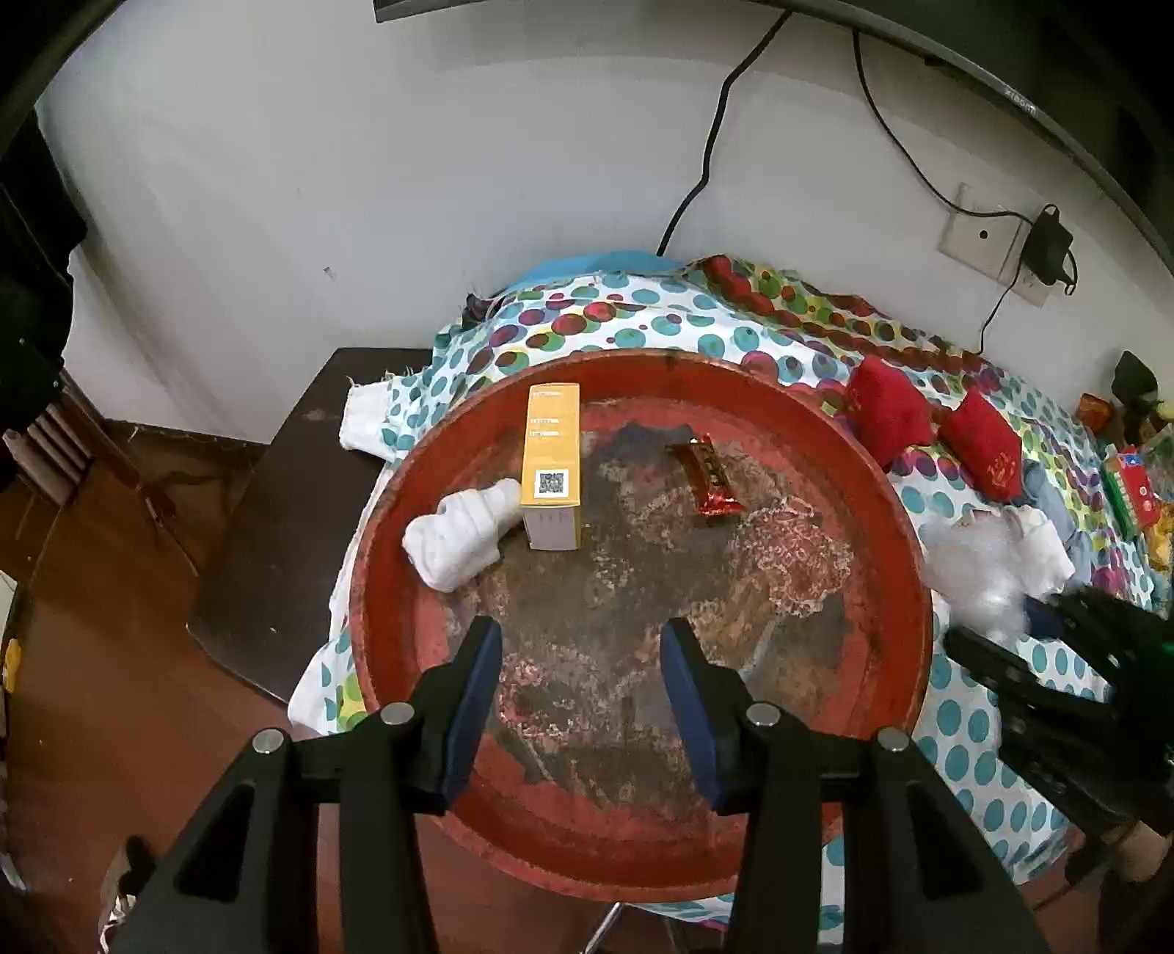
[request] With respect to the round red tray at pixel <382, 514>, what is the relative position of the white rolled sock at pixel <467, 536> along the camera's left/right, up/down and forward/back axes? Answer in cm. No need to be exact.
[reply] Right 5 cm, then down 1 cm, then back 1 cm.
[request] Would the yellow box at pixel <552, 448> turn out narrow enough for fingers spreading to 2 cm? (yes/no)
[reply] No.
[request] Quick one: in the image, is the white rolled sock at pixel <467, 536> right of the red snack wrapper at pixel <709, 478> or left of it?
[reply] Left.
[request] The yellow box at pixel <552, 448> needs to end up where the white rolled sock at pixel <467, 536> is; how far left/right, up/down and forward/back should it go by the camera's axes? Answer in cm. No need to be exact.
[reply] Left 4 cm, then down 5 cm, then back 1 cm.
